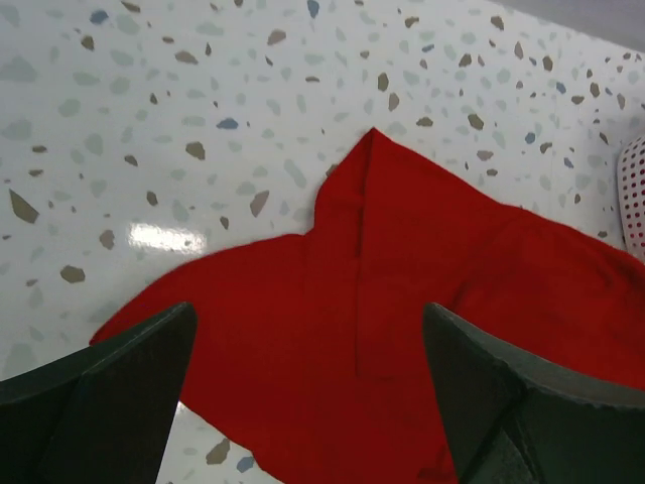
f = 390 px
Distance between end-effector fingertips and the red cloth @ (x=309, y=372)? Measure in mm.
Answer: approximately 228 millimeters
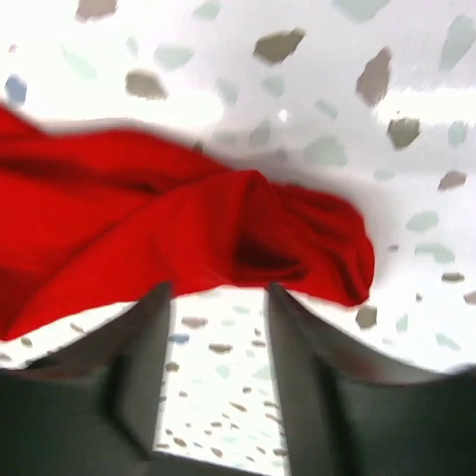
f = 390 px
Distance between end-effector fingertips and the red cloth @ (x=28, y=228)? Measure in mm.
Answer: approximately 138 millimeters
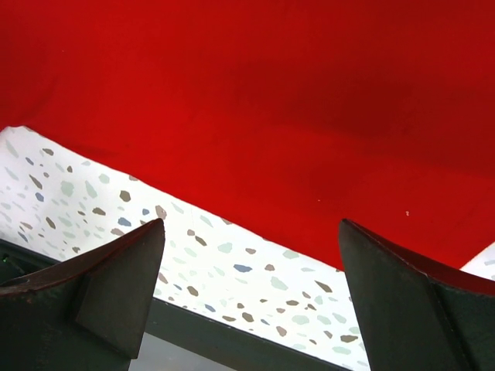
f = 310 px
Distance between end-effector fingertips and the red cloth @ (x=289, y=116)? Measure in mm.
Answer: approximately 74 millimeters
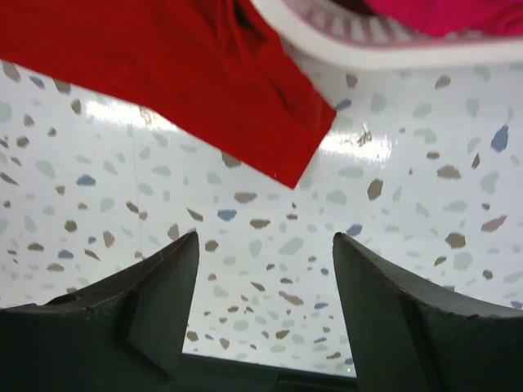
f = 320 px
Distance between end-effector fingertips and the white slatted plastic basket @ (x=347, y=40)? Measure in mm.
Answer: approximately 106 millimeters
